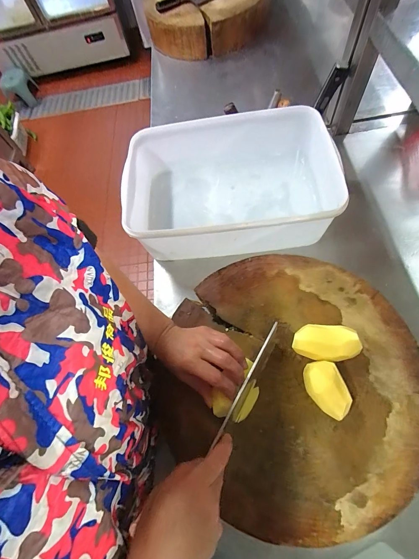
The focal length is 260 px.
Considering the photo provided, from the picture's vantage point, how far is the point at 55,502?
0.17m

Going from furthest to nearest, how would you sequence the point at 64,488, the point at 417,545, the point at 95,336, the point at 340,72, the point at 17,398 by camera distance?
1. the point at 340,72
2. the point at 417,545
3. the point at 95,336
4. the point at 64,488
5. the point at 17,398

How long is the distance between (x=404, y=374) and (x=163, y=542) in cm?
37.1

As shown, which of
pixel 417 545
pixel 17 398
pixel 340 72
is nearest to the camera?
pixel 17 398

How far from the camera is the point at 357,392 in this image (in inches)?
15.17

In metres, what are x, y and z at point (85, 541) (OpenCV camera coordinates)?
(-0.089, 0.189, 0.191)

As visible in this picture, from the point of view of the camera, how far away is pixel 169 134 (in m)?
0.65

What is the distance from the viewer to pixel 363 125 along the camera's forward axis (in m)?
0.77

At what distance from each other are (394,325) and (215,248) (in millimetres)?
342

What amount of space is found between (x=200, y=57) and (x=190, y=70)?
0.188 ft

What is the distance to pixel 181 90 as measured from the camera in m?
0.95

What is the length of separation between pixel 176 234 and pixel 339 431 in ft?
1.33

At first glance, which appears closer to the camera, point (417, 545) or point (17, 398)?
point (17, 398)

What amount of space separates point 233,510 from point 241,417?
10.6cm

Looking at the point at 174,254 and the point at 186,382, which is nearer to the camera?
the point at 186,382

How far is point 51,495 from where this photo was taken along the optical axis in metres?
0.17

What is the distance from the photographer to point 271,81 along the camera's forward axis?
0.98m

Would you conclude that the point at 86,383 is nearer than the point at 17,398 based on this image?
No

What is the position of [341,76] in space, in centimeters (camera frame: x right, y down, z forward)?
(31.5, -48.3, 63.1)

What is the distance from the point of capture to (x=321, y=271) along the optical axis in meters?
0.47

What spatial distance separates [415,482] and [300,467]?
13.8 cm

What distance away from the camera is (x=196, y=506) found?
243 millimetres

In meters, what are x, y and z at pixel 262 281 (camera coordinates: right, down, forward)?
(0.094, 0.004, 0.470)
